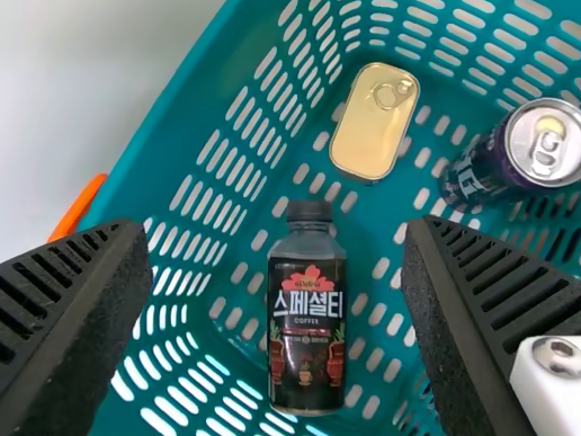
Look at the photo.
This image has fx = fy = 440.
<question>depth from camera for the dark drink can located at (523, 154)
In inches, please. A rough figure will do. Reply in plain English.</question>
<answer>It's 10 inches away.</answer>
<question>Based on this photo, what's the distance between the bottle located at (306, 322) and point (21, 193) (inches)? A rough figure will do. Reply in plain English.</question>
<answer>Around 9 inches, point to point.</answer>
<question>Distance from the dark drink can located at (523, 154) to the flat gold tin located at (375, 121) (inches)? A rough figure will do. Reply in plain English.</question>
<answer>I'd say 5 inches.</answer>
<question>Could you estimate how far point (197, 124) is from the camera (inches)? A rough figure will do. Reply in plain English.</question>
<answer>Close to 10 inches.</answer>
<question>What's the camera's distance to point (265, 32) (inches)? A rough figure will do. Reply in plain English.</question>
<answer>About 10 inches from the camera.</answer>
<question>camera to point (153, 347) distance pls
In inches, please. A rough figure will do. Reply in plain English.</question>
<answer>Somewhere near 13 inches.</answer>
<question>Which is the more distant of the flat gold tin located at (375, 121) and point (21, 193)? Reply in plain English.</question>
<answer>Farther: the flat gold tin located at (375, 121)</answer>
